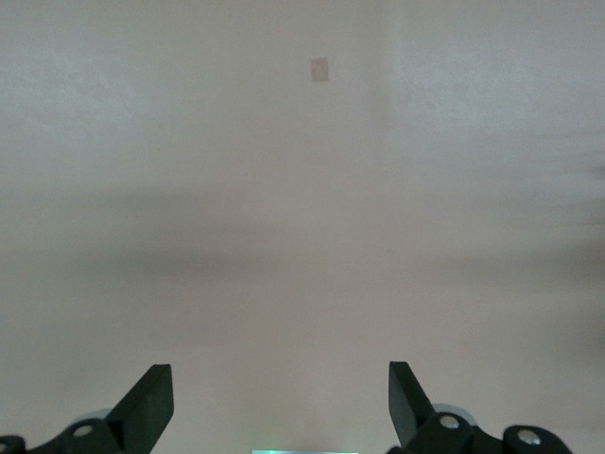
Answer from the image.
Prompt: Compute the depth of the spot at pixel <65, 112> in camera coordinates.
Response: Approximately 0.511 metres.

Prompt: please estimate depth for the spot at pixel <440, 43>
Response: Approximately 0.489 metres.

Prompt: Taking depth into account, what's the distance between the spot at pixel <142, 144> and the spot at pixel <440, 43>?
Response: Approximately 0.436 metres.

Prompt: The spot at pixel <56, 41> or the spot at pixel <4, 337>, which one's closer?
Response: The spot at pixel <56, 41>.

Prompt: From the camera, how far is the spot at pixel <285, 286>?
Response: Approximately 0.576 metres.

Prompt: Q: distance between the spot at pixel <285, 286> and the spot at pixel <65, 112>?
Response: Approximately 0.404 metres.

Prompt: What depth does the camera see the spot at pixel <66, 297> at?
Response: Approximately 0.581 metres.

